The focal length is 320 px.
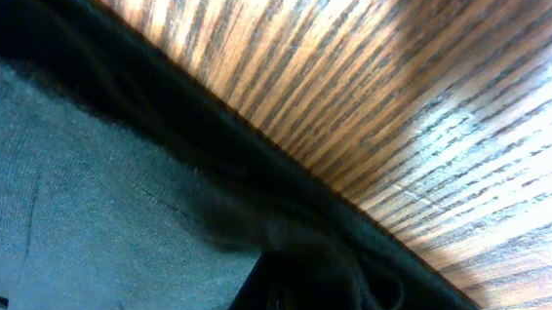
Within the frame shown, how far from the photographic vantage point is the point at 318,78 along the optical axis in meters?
0.053

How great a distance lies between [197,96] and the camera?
2.44 inches

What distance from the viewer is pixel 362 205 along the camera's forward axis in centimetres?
7.1

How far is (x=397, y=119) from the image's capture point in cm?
5.4

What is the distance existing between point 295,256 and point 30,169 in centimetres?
7.8

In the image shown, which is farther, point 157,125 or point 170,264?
point 170,264

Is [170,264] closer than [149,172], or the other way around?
[149,172]

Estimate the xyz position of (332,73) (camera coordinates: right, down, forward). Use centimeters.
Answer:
(0.9, -1.3, 5.1)

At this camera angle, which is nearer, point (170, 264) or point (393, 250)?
point (393, 250)

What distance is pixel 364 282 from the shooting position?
3.23 inches

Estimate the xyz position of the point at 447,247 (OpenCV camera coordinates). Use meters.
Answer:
(0.040, 0.021, 0.073)

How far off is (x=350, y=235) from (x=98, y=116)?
0.210 feet

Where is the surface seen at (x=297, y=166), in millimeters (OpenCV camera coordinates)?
(5, 2, 68)

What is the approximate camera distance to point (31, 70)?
0.065m

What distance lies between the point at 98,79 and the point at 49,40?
1.1 cm

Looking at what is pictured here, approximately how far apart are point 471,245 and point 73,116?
0.093 meters

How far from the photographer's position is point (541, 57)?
0.041 m

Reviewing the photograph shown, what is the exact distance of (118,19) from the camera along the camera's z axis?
0.056 metres

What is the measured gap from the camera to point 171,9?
5.1 cm

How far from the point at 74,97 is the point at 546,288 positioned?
115 mm

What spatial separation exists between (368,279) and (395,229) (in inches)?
0.73

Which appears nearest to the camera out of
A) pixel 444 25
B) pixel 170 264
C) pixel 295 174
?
pixel 444 25

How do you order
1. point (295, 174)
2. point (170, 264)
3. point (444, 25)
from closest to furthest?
point (444, 25), point (295, 174), point (170, 264)
